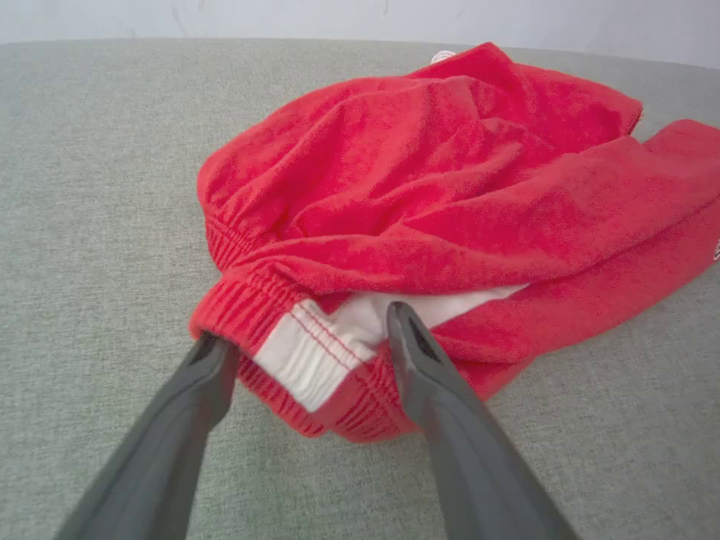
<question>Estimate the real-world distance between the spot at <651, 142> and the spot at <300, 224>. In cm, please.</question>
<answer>24.0 cm</answer>
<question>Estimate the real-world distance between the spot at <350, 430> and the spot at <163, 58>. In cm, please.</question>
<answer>31.4 cm</answer>
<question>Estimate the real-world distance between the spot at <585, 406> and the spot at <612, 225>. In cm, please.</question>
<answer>8.2 cm</answer>
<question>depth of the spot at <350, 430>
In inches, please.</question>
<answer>4.2 in</answer>
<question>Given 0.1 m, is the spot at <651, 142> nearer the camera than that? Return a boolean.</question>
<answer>false</answer>
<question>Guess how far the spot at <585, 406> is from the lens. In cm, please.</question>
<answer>15.4 cm</answer>
